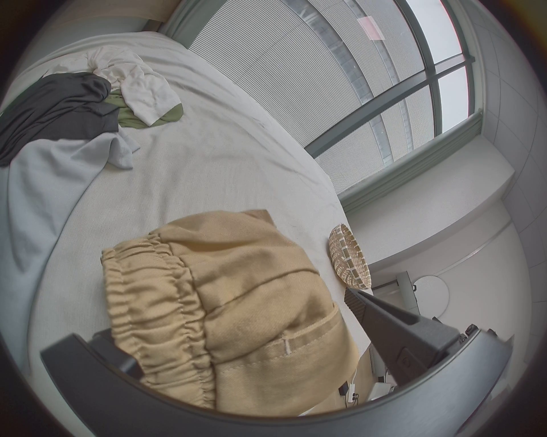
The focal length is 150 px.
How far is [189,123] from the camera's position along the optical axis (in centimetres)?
27.8

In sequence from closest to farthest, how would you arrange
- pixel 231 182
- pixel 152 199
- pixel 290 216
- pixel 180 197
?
pixel 152 199 < pixel 180 197 < pixel 231 182 < pixel 290 216

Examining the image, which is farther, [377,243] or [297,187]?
[377,243]

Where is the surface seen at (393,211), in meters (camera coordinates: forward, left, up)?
(1.497, -1.486, 0.085)

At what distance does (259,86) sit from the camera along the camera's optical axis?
873 mm

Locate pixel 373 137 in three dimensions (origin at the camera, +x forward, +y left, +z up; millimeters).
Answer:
(1136, -972, 781)

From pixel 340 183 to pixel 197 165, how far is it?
5.442 feet

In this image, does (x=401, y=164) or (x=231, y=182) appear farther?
(x=401, y=164)

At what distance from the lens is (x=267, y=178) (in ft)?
1.382

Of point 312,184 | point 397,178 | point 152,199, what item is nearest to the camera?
point 152,199

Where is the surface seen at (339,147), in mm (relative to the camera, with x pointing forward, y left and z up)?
(1250, -639, 675)

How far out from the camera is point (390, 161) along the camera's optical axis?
1.331m

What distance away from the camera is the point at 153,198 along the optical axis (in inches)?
6.51

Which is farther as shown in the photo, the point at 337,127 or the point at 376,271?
the point at 376,271

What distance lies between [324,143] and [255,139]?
1.001m

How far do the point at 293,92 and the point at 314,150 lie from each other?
0.547 metres

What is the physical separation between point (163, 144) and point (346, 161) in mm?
1566

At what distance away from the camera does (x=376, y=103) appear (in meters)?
0.919

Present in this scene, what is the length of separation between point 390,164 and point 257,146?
5.566ft

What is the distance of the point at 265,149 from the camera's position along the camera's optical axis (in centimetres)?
51.5

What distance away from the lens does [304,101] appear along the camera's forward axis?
1002 mm

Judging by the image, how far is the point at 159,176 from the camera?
183 mm

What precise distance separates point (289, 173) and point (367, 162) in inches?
51.23
